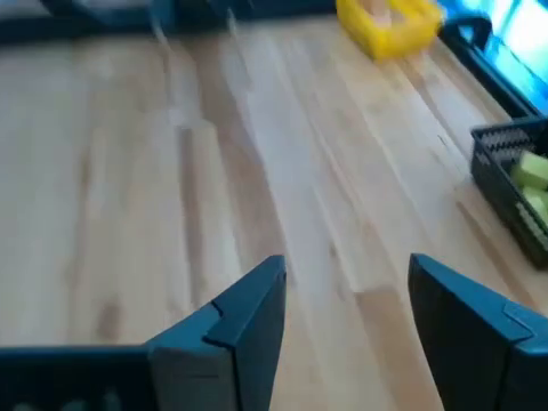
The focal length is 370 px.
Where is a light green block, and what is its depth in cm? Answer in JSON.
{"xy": [531, 175], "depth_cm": 36.4}
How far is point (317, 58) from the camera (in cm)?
53.4
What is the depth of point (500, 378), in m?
0.062
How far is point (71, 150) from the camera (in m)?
0.405
